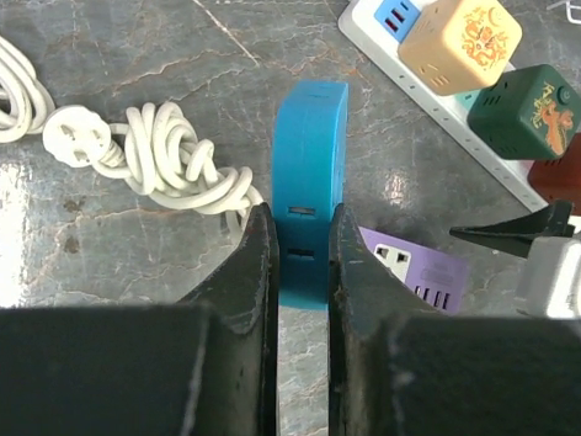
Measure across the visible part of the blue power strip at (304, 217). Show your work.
Physical span ~ 6.7 cm
Edge pixels: (300, 308), (312, 80)
Span in the image = sqrt((312 - 300)**2 + (308 - 80)**2) = 228 px
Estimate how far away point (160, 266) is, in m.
0.33
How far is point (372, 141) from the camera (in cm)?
39.5
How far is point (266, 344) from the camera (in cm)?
8.0
